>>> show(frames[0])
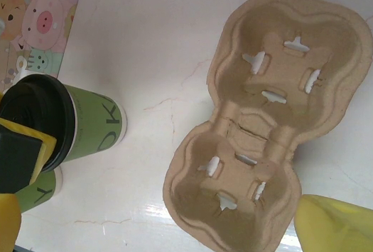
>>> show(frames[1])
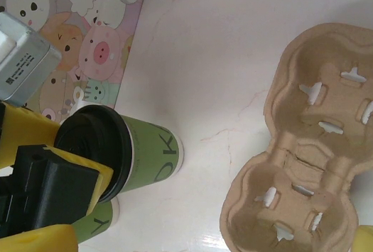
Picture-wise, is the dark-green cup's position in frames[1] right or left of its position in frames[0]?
Right.

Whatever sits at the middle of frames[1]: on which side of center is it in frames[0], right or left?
Left.

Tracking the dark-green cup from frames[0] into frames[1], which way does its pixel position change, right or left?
Right.

